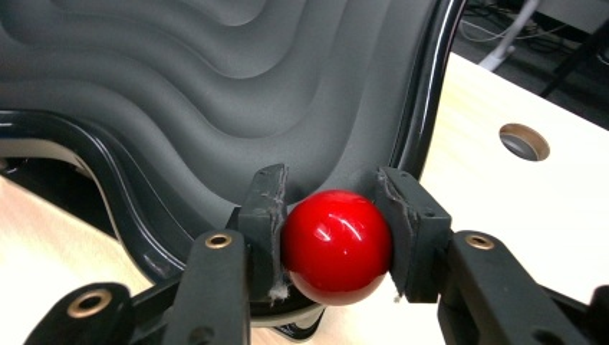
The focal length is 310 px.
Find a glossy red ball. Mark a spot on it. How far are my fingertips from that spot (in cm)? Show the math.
Where the fingertips would meet: pixel (328, 190), depth ≈ 11.2 cm
Glossy red ball: pixel (335, 245), depth ≈ 8.2 cm
Ahead = object depth - fingertip depth = 8.2 - 11.2 = -3.0 cm
Right of the fingertips ≈ -0.1 cm
Down from the fingertips ≈ 1.3 cm
Distance = sqrt(ahead^2 + right^2 + down^2) = sqrt((-3.0)^2 + (-0.1)^2 + 1.3^2) = 3.3 cm
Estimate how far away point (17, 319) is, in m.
0.191
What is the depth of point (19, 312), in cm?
19.3
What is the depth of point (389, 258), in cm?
8.7
